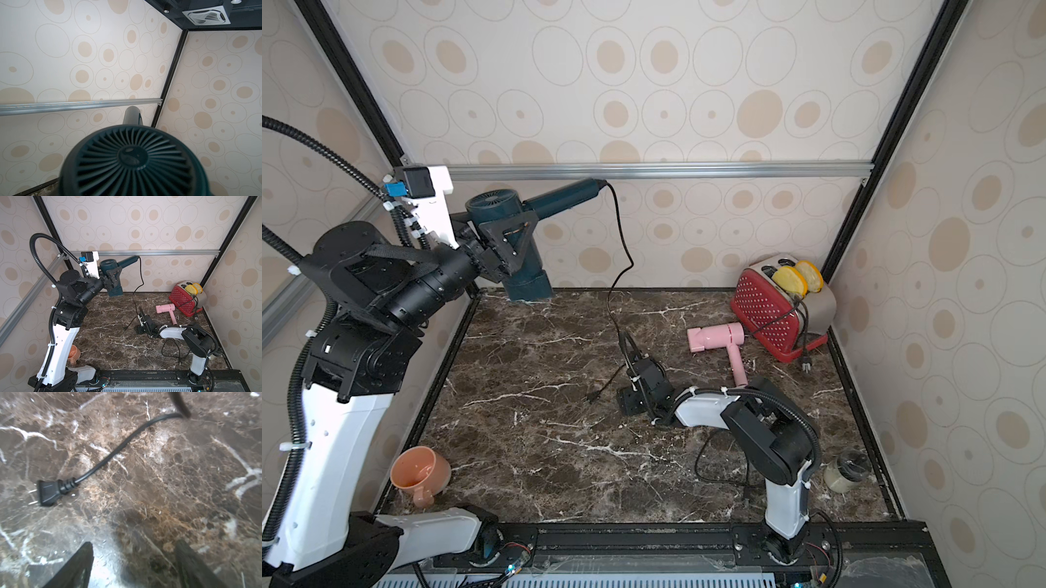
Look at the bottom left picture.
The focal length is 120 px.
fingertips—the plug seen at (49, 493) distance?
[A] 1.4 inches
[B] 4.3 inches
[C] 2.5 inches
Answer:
[B] 4.3 inches
